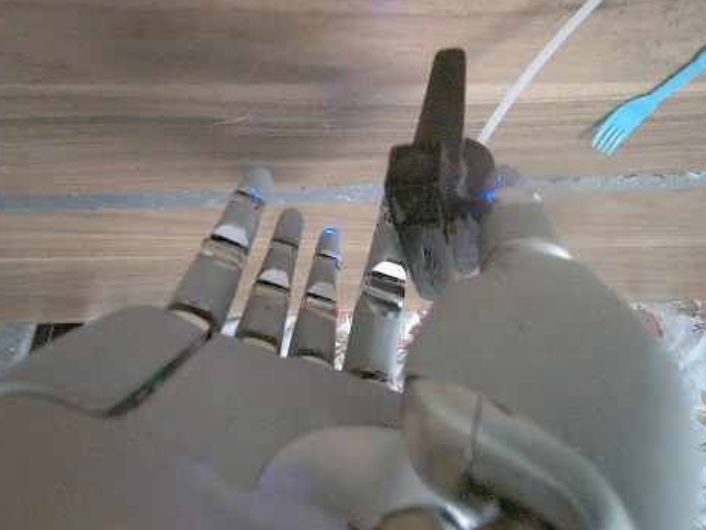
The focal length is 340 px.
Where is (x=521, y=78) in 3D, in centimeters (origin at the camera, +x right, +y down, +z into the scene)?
(9.2, -9.4, 19.1)

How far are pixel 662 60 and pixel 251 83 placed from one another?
0.218m

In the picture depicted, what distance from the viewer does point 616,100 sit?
205mm

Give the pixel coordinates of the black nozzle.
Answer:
[438,175]

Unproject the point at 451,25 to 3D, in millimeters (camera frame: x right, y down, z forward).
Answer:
(46, -105, 166)

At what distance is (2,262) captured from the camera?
0.326 meters

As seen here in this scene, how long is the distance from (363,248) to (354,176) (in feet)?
0.323

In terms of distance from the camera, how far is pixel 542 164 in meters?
0.248

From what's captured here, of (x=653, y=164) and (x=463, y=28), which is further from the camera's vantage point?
(x=653, y=164)

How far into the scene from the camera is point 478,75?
0.618 feet

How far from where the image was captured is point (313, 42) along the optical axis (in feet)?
0.555

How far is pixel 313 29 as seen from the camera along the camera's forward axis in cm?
16.5

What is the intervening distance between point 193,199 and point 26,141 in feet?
0.314

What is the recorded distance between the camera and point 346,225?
0.302 meters

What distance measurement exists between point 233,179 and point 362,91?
0.110 meters

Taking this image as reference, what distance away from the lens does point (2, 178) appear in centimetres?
23.5

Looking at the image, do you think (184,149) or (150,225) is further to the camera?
(150,225)

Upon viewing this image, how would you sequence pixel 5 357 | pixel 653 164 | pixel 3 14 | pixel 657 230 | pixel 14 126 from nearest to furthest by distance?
pixel 3 14
pixel 14 126
pixel 653 164
pixel 657 230
pixel 5 357
